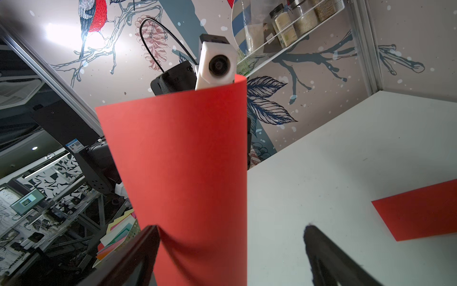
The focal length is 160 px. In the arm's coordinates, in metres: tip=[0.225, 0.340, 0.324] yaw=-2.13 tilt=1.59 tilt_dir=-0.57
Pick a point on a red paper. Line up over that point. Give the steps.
Red paper: at (418, 213)
Going straight down, the gripper lands at: (230, 232)
Gap right in the image ≈ 0.223 m
Gap up in the image ≈ 0.153 m
Image right, in the arm's axes = (cos(yaw), sin(yaw)) = (cos(-2.13), sin(-2.13)) = (-0.531, -0.848)
Image up, in the arm's axes = (-sin(yaw), cos(yaw)) = (0.848, -0.531)
Move = gap right × image right + gap up × image up = 0.223 × (-0.531, -0.848) + 0.153 × (0.848, -0.531) = (0.011, -0.270) m
Target = tip + move = (0.225, 0.340) + (0.011, -0.270) = (0.236, 0.070) m
Distance to move = √(0.011² + (-0.270)²) = 0.270 m
Lined up before moving (within 0.02 m)? 0.270 ≥ 0.02, so no
